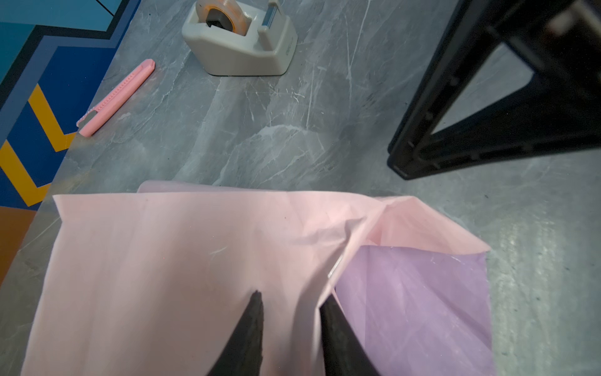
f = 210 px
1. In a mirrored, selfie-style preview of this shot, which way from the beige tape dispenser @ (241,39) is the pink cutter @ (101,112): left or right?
right
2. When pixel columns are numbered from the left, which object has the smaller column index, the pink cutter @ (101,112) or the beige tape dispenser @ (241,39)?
the pink cutter
